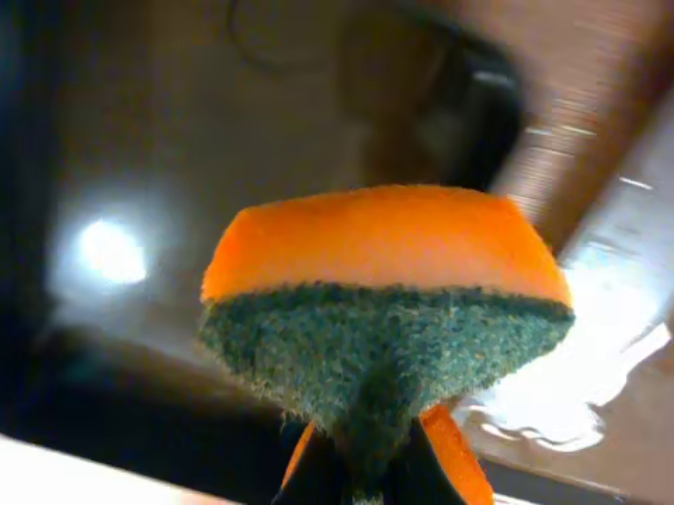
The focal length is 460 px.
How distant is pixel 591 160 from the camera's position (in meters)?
0.178

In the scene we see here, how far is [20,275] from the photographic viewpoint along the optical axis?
0.236 m

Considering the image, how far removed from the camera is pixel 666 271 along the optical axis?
19.9 centimetres

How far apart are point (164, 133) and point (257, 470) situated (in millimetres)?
196

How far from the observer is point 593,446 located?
26.8cm

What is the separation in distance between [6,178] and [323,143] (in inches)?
5.37

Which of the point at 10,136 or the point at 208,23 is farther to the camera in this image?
the point at 10,136

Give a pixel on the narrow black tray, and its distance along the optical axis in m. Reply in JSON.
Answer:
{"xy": [37, 281], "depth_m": 0.242}

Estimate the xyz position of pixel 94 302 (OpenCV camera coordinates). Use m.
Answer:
(-0.127, 0.026, 0.251)

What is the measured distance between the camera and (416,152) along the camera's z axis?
0.609ft

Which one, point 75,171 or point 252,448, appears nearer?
point 75,171

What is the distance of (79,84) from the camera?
189 millimetres

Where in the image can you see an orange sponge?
(386, 281)

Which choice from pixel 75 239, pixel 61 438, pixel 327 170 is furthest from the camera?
pixel 61 438

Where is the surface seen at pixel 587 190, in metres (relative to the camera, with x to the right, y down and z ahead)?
(0.106, -0.026, 0.184)

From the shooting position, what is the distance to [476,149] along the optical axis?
18.2cm

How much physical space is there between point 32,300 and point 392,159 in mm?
200

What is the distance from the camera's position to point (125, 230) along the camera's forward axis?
0.224 metres

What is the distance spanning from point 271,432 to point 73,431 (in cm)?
10.8
